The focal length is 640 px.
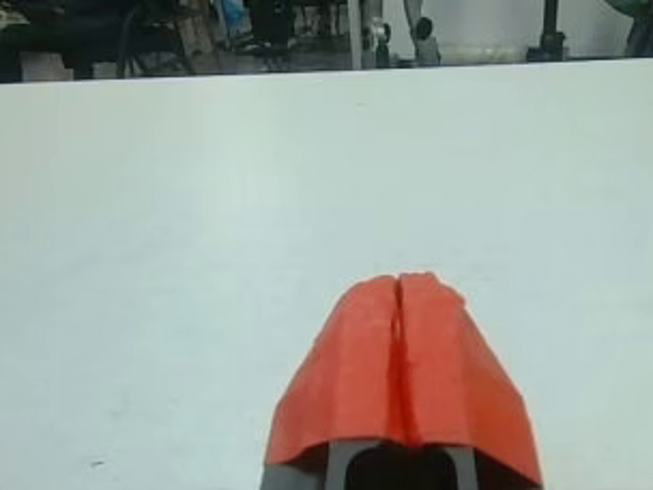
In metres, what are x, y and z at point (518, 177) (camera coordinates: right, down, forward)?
(0.113, -0.040, 0.379)

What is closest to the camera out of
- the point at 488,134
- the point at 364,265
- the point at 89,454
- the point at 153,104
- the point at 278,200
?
the point at 89,454

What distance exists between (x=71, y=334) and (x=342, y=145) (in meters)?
0.251

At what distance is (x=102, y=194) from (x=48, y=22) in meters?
2.189

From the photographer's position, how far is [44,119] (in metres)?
0.597

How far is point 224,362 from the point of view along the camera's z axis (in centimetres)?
23.5

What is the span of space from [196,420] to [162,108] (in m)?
0.441

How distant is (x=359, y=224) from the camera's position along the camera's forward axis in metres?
0.338

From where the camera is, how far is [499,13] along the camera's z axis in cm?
272.7

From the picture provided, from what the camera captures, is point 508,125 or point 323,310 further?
point 508,125

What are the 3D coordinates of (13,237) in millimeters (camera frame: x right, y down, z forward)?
(-164, -2, 363)

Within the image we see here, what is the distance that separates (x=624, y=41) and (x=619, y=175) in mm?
2576

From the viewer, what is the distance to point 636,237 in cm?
29.4

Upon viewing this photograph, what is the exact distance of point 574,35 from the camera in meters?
2.652

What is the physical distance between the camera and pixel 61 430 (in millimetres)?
209

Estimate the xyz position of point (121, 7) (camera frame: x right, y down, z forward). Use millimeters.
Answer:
(-673, -775, 2378)

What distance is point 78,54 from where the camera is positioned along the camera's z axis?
2.407 metres

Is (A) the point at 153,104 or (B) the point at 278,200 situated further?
(A) the point at 153,104

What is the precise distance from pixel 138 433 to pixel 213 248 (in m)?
0.137

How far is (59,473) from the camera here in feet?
0.624

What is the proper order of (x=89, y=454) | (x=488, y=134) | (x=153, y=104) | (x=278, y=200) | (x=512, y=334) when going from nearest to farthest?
(x=89, y=454) < (x=512, y=334) < (x=278, y=200) < (x=488, y=134) < (x=153, y=104)

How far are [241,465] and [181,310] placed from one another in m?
0.102

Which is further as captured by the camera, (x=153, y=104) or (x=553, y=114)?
(x=153, y=104)
